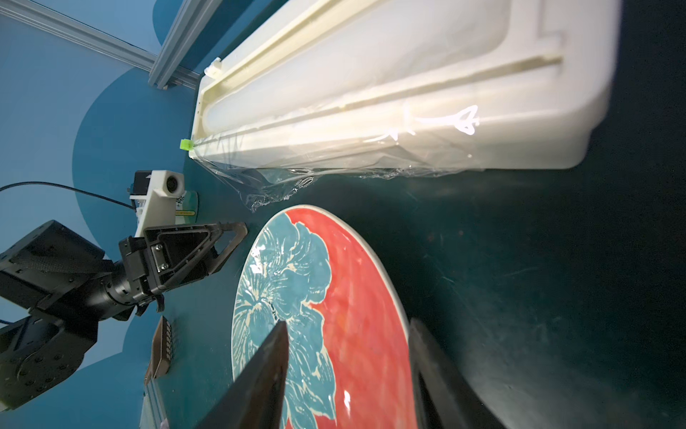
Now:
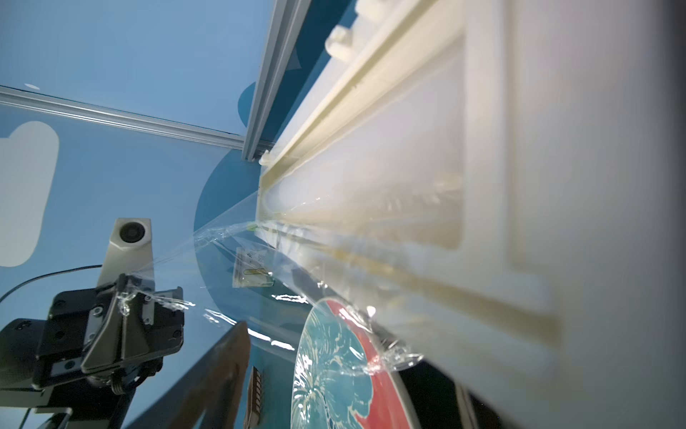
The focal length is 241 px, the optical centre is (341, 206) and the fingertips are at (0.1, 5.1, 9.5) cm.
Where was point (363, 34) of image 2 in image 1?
out of view
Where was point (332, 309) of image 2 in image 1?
[292, 219]
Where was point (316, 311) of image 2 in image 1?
[270, 227]
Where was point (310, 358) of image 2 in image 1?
[256, 276]
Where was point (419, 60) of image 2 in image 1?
out of view
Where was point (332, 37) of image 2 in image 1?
out of view
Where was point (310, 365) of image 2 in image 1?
[256, 281]
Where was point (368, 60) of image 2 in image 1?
out of view
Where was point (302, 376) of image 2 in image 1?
[247, 293]
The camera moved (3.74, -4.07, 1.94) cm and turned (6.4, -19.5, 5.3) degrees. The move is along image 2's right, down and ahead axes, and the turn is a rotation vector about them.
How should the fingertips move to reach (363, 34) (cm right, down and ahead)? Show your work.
Match in image 1: out of view, so can't triangulate
Estimated depth ≈ 8.0 cm
Right of the camera ≈ 0.7 cm
Down from the camera ≈ -5.3 cm
From the fingertips = (right, down, depth) − fingertips = (0.7, -5.3, 8.0) − (0.1, 5.1, 9.5) = (0.6, -10.4, -1.5) cm
Between the fingers? no
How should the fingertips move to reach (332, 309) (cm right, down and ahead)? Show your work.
Match in image 1: (292, 219)
Lens distortion: small, but non-square pixels can throw off triangulation
Estimated depth ≈ 19.9 cm
Right of the camera ≈ -0.7 cm
Down from the camera ≈ 7.9 cm
From the fingertips = (right, down, depth) − fingertips = (-0.7, 7.9, 19.9) − (0.1, 5.1, 9.5) = (-0.8, 2.8, 10.4) cm
Between the fingers? no
